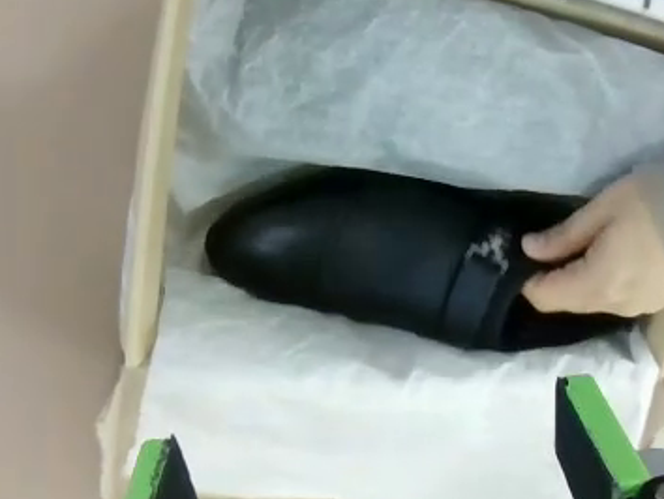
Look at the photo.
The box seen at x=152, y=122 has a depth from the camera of 27.8cm.
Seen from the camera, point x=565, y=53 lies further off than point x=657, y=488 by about 25.8cm.
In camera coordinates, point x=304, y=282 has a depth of 35.3cm.
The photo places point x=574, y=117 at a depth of 34.7cm.
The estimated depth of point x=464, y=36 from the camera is 33.2cm.
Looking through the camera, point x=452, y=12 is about 33.1cm away.
